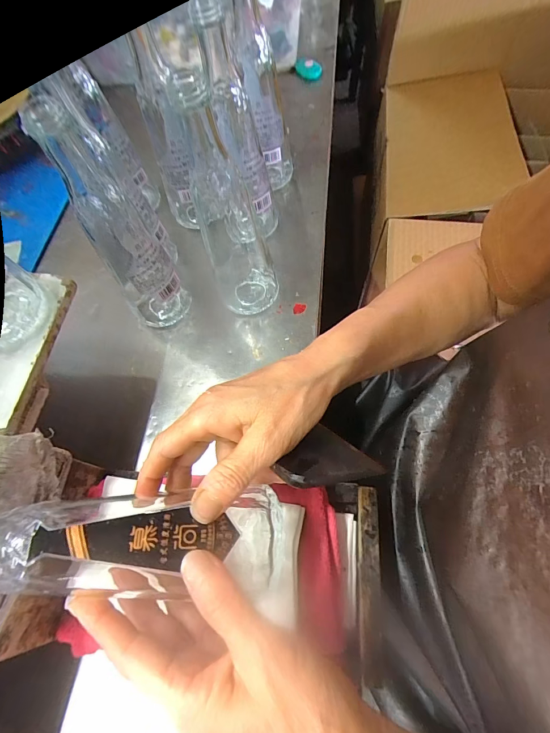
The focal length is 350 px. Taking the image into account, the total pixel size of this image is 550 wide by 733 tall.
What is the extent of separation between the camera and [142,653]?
0.550 ft

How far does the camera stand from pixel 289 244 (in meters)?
0.434

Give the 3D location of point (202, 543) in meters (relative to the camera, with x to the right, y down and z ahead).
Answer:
(-0.039, 0.095, 0.190)

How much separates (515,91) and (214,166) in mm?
704

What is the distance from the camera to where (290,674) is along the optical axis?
0.152 m

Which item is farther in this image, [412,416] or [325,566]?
[412,416]

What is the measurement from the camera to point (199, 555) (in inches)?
7.21

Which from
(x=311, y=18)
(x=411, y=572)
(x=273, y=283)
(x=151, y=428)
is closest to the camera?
(x=411, y=572)

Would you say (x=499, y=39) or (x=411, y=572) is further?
(x=499, y=39)

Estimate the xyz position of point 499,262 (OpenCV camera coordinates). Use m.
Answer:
(0.175, -0.081, 0.276)

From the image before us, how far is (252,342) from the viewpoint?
0.382 metres

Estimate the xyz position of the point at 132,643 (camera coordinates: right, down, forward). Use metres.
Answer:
(-0.069, 0.134, 0.171)

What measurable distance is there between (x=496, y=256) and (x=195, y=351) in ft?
0.952

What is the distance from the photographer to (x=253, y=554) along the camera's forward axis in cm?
21.8

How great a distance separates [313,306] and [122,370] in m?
0.222

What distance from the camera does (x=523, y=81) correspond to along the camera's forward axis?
672mm

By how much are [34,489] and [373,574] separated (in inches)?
9.02

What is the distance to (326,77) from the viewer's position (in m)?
0.596

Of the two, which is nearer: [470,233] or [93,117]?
[93,117]

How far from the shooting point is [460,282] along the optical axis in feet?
0.925

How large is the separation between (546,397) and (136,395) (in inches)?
13.58

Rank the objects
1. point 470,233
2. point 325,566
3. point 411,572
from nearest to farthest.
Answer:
point 325,566, point 411,572, point 470,233

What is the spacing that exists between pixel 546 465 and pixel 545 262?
0.146 m
